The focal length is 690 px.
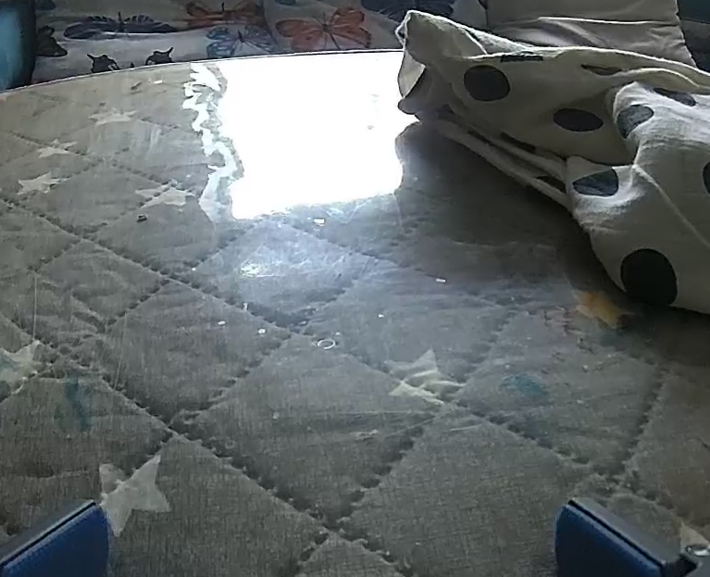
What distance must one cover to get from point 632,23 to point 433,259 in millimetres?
1746

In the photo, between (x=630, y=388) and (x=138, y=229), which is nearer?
(x=630, y=388)

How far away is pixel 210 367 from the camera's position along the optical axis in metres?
0.20

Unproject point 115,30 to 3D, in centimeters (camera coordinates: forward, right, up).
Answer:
(148.1, -55.8, 61.9)

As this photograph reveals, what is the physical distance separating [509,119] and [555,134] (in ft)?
0.07

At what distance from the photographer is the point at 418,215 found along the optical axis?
0.928 feet

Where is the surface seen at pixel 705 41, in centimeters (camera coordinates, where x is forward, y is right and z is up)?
(180.6, 106.2, 76.6)

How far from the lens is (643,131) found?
0.835ft

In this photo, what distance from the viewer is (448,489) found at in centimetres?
16.3

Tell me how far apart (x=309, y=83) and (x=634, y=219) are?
255 millimetres

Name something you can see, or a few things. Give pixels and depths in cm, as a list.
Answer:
- white black-dotted cloth [684,175]: 23.5 cm

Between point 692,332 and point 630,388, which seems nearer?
point 630,388

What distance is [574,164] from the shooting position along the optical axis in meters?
0.29

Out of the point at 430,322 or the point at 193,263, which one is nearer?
the point at 430,322

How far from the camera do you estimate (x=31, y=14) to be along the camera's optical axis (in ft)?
5.05

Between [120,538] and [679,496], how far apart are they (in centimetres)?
14.1

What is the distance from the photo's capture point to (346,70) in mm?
452

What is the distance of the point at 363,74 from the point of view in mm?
447
